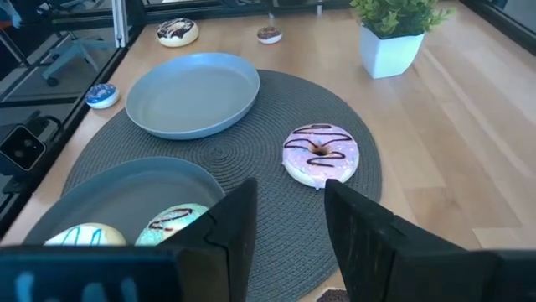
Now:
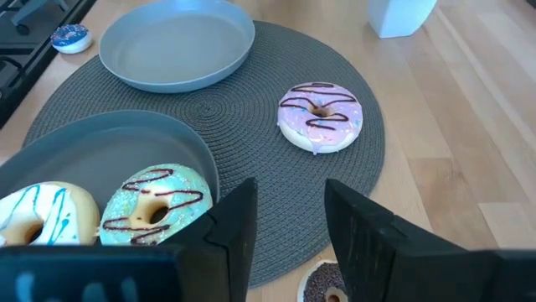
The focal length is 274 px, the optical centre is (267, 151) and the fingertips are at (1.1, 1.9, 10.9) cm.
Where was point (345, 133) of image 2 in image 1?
[343, 169]
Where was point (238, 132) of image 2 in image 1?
[248, 172]
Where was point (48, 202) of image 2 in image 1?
[87, 241]
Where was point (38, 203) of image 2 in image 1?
[78, 242]
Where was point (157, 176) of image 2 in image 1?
[178, 215]
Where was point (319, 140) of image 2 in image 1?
[320, 176]
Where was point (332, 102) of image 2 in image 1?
[330, 142]
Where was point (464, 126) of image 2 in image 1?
[456, 156]
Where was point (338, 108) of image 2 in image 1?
[336, 147]
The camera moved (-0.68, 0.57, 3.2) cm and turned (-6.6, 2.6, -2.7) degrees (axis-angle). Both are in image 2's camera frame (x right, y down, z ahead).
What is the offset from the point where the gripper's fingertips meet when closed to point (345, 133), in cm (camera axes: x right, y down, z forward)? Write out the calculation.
Same point in image 1: (343, 169)
Lens distortion: small
Corrected for the turn = (343, 169) rotated by (6.6, -2.6, 2.7) degrees = (329, 141)
Shift in x = 329 - 345 = -16 px
Pixels from centre = 329 - 267 = 62 px
Depth = (focal length × move right - pixels from centre × move ahead) / shift = (274 × (-0.68) - 62 × 3.2) / (-16) = (-186.32 - 198.4) / (-16) = -384.72 / (-16) = 24.0 cm
Right of the camera = (x - centre x) × depth / focal length = (345 - 267) × 24.0 / 274 = 6.8 cm
Down from the camera = (y - centre y) × depth / focal length = (133 - 151) × 24.0 / 274 = -1.6 cm
From the fingertips = (right, down, depth) - fingertips = (6.8, -1.6, 24.0) - (1.1, 1.9, 10.9) = (5.7, -3.5, 13.1) cm
Between the fingers? no
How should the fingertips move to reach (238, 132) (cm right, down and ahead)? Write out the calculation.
Same point in image 1: (248, 172)
Lens distortion: small
Corrected for the turn = (248, 172) rotated by (6.6, -2.6, 2.7) degrees = (235, 139)
Shift in y = 139 - 132 = 7 px, too small to triangulate
Depth by eye ≈ 27.6 cm
Right of the camera = (x - centre x) × depth / focal length = (238 - 267) × 27.6 / 274 = -2.9 cm
Down from the camera = (y - centre y) × depth / focal length = (132 - 151) × 27.6 / 274 = -1.9 cm
From the fingertips = (right, down, depth) - fingertips = (-2.9, -1.9, 27.6) - (1.1, 1.9, 10.9) = (-4.0, -3.8, 16.7) cm
Between the fingers? no
